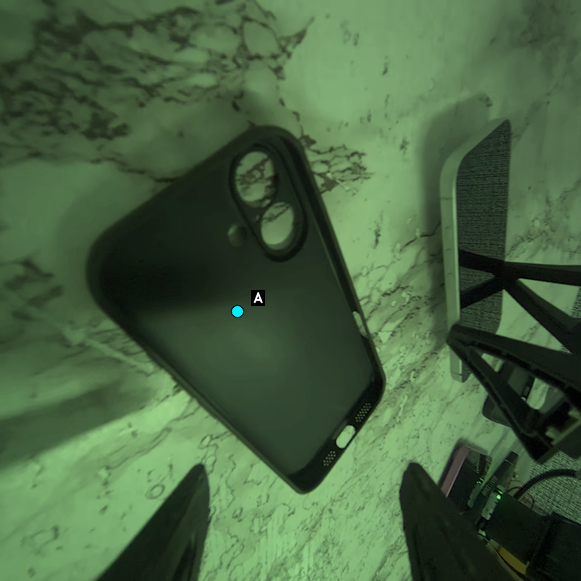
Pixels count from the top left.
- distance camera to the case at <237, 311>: 0.12 metres
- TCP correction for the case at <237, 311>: Left: 0.02 metres and up: 0.03 metres
